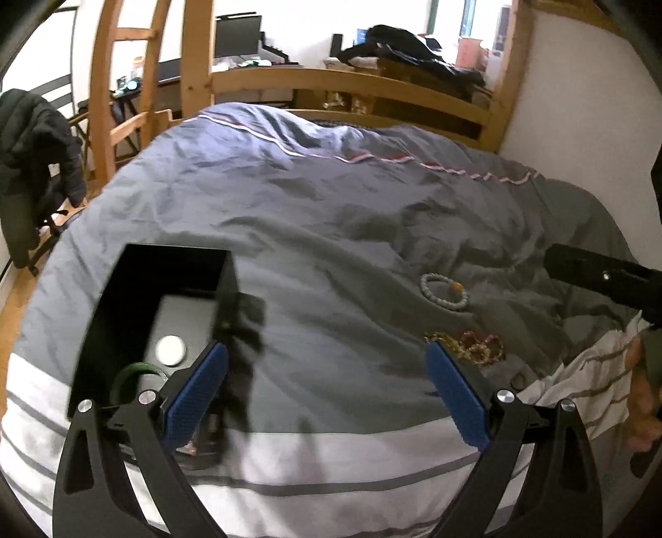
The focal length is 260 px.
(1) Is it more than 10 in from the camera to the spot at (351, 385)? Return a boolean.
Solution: false
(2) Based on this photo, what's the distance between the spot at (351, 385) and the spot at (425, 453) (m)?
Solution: 0.092 m
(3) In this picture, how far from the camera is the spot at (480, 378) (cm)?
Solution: 7.4 cm
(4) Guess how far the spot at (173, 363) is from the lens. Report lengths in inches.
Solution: 7.5 in
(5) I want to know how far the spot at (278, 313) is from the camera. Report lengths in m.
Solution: 0.244 m
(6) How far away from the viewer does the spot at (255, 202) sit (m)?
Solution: 0.347 m
